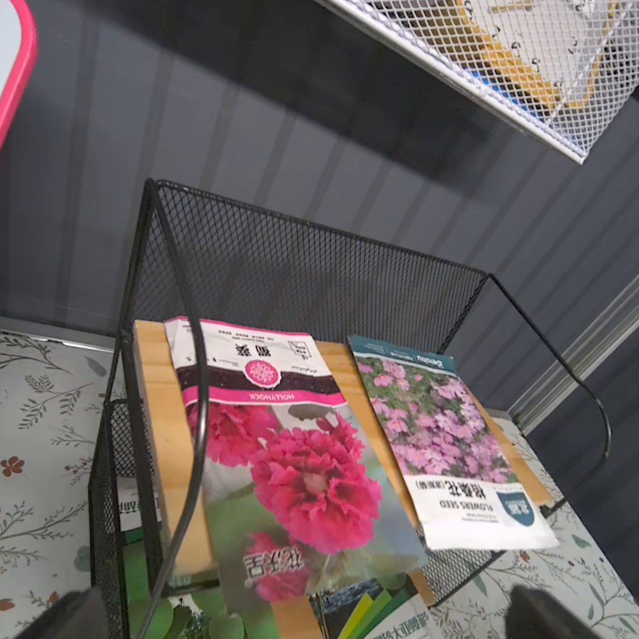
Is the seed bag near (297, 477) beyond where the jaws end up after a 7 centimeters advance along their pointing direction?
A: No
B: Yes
B: Yes
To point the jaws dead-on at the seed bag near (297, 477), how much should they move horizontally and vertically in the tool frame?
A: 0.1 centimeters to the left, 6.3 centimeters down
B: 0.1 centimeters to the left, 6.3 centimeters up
A: 0.1 centimeters to the left, 6.3 centimeters down
